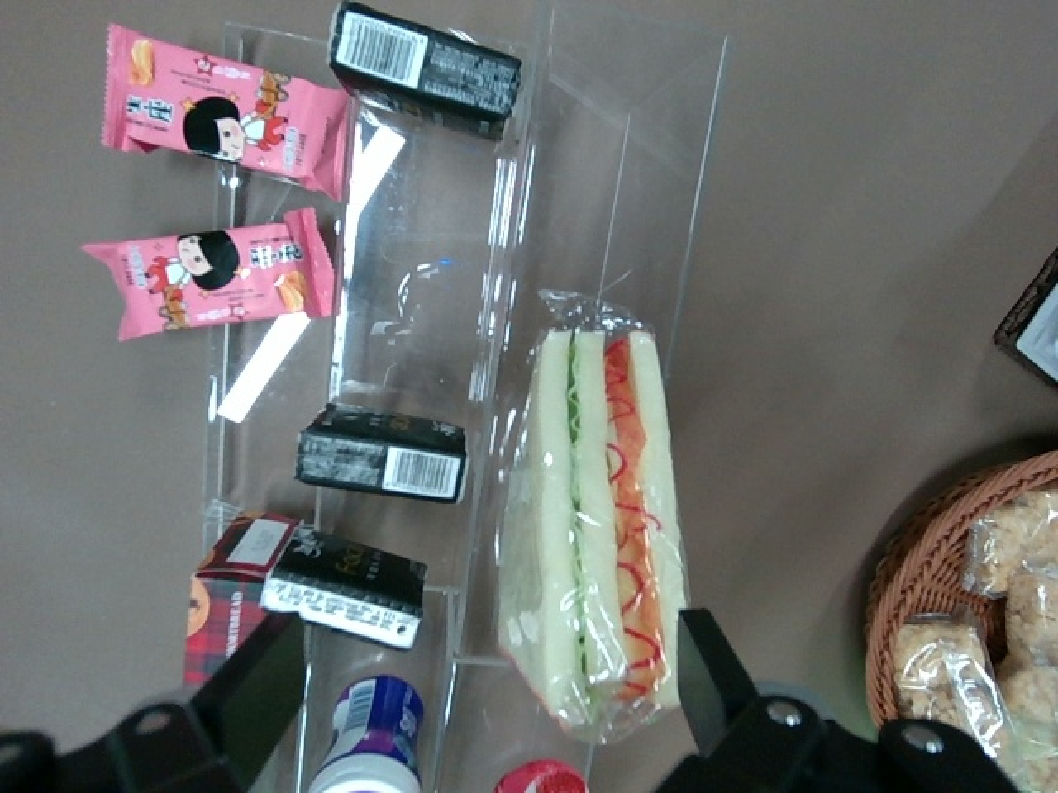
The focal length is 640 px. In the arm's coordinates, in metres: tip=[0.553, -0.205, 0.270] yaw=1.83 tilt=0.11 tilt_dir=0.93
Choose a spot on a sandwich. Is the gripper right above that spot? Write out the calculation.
Sandwich: pixel (597, 524)
Spot straight below the gripper: (494, 388)
Gap right in the picture ≈ 0.035 m
Gap up in the picture ≈ -0.006 m
Picture right, in the arm's axes = (cos(yaw), sin(yaw)) = (cos(1.83), sin(1.83)) = (-0.256, 0.967)
Picture up, in the arm's axes = (-sin(yaw), cos(yaw)) = (-0.967, -0.256)
Move = gap right × picture right + gap up × picture up = 0.035 × (-0.256, 0.967) + (-0.006) × (-0.967, -0.256) = (-0.003, 0.035) m
New position = tip + move = (0.553, -0.205) + (-0.003, 0.035) = (0.550, -0.170) m
Length of the move = √((-0.003)² + 0.035²) = 0.035 m
Lined up (within 0.02 m)? 0.035 ≥ 0.02, so no
